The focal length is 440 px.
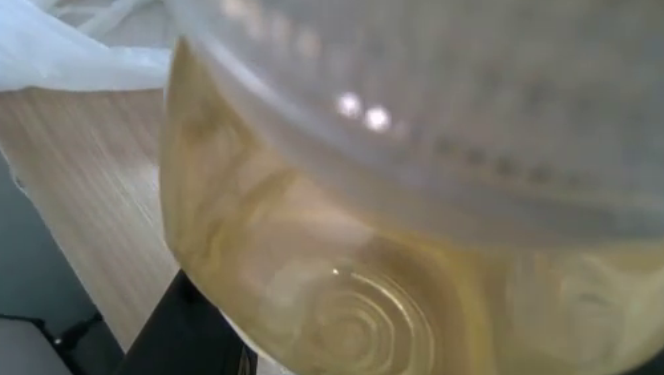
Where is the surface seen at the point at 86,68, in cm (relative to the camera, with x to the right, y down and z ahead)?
(-18.2, -8.9, 32.7)

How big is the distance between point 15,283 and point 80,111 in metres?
0.747

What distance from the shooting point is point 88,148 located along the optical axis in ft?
1.138

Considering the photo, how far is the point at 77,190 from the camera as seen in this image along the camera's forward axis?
0.327 m

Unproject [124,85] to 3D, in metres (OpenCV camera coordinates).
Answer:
(-0.167, -0.082, 0.355)

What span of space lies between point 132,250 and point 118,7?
243mm

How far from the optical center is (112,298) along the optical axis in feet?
0.980

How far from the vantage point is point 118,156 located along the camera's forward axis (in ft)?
1.155

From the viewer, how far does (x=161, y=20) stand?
16.97 inches

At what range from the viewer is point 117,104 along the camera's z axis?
374mm

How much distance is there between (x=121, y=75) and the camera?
336 millimetres

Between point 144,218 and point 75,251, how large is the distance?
0.165 feet

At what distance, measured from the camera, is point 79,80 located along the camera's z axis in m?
0.343

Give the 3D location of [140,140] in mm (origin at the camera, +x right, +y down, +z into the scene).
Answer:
(-159, -39, 364)

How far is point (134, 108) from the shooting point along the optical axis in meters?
0.377
